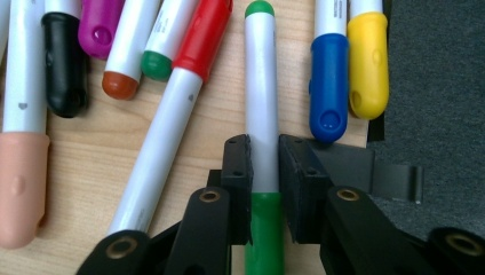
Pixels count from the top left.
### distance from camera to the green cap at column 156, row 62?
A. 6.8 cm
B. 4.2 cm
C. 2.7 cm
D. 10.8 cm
D. 10.8 cm

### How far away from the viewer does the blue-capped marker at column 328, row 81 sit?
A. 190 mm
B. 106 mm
B. 106 mm

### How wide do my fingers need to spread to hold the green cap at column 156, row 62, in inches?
0.5 in

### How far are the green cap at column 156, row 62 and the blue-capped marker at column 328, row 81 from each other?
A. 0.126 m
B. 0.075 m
B. 0.075 m

